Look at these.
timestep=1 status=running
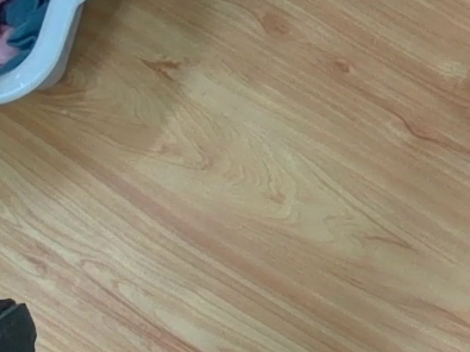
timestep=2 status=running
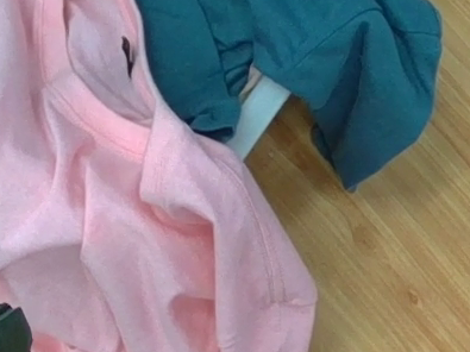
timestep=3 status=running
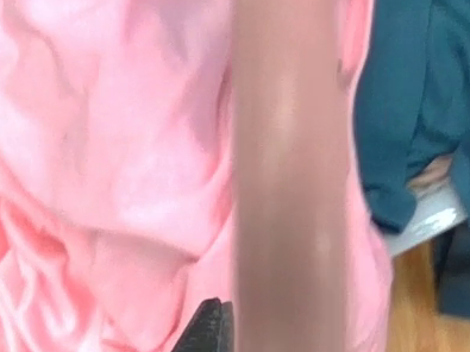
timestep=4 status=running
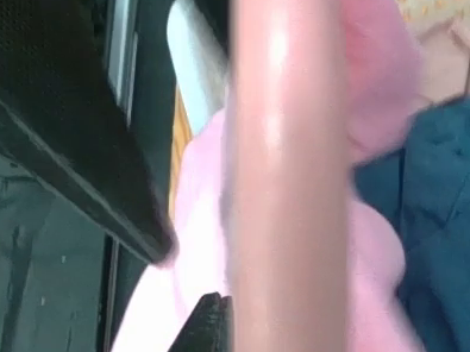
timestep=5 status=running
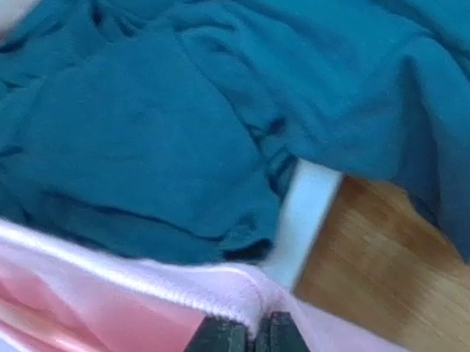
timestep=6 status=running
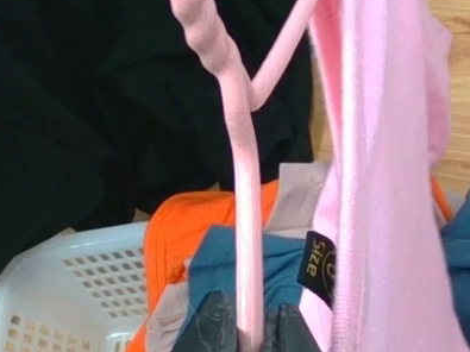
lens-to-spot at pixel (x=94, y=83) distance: 583 mm.
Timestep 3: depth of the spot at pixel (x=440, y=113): 403 mm.
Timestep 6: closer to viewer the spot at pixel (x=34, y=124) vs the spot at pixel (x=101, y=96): The spot at pixel (x=34, y=124).
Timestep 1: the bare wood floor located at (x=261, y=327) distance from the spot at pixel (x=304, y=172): 97 mm.
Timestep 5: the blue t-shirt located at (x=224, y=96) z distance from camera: 368 mm.
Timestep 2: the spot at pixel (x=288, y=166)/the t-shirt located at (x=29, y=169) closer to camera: The t-shirt located at (x=29, y=169).
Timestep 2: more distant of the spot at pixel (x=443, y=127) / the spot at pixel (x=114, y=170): The spot at pixel (x=443, y=127).
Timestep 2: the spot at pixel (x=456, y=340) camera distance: 484 mm.
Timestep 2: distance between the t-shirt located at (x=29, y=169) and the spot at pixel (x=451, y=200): 282 mm.
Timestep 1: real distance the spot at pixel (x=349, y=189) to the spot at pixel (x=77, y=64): 189 mm.
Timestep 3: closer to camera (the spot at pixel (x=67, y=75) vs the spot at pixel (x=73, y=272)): The spot at pixel (x=67, y=75).
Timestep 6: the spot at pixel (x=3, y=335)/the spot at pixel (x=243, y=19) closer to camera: The spot at pixel (x=3, y=335).
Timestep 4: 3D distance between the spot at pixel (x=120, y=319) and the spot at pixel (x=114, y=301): 12 mm.
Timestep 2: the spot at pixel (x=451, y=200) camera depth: 515 mm.
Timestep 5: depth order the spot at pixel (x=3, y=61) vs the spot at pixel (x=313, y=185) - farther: The spot at pixel (x=3, y=61).
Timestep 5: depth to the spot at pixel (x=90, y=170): 401 mm.
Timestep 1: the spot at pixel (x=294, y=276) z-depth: 453 mm.
